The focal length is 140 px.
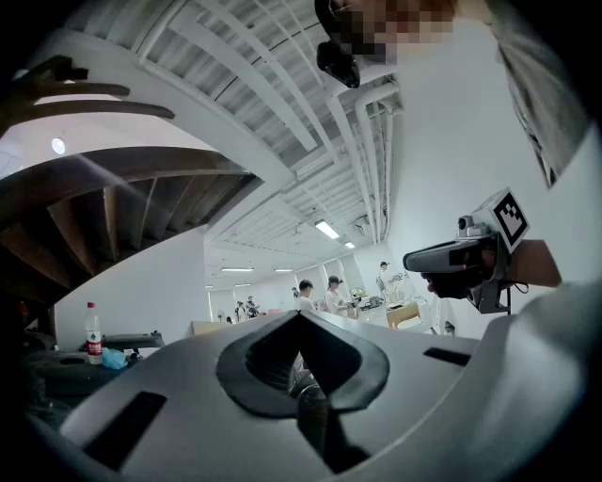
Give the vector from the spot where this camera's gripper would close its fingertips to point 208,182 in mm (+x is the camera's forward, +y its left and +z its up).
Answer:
(897, 758, 543)

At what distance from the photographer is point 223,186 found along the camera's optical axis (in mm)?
1283

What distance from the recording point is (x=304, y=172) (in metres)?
1.553

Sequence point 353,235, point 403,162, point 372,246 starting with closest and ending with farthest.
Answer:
point 403,162
point 353,235
point 372,246

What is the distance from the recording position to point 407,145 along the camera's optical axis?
1007 mm

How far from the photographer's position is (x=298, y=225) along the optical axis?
2584mm

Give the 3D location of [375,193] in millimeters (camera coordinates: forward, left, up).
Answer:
(1843, -1095, 690)

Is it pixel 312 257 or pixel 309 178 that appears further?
pixel 312 257

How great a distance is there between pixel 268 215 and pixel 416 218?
2254 mm

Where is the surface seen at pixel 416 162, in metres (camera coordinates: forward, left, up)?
(1.017, -1.102, 0.748)

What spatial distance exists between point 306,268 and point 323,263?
25.81 inches

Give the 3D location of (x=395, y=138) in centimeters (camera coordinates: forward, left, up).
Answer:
(116.5, -103.7, 110.9)

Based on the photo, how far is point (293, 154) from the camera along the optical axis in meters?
1.321

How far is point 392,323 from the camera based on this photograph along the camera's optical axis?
2270 millimetres

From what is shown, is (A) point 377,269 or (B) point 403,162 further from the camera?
(A) point 377,269

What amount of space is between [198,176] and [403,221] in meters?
2.860

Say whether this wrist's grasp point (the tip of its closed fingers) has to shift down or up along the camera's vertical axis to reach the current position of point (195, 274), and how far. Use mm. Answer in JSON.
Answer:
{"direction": "down", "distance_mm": 380}

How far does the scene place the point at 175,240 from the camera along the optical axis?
57.07 inches

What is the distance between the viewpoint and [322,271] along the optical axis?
482.2 cm

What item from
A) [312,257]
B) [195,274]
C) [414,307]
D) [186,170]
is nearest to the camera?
[186,170]

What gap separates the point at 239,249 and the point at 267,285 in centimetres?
274.3

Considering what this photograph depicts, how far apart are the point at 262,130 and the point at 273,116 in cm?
15.8

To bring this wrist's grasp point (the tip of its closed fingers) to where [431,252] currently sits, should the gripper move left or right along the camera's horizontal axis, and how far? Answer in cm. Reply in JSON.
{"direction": "right", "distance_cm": 15.5}

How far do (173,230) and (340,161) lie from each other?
7.421ft

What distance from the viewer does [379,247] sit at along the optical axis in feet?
13.985

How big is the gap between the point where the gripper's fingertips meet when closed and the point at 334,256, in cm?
479.9

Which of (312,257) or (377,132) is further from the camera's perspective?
(312,257)
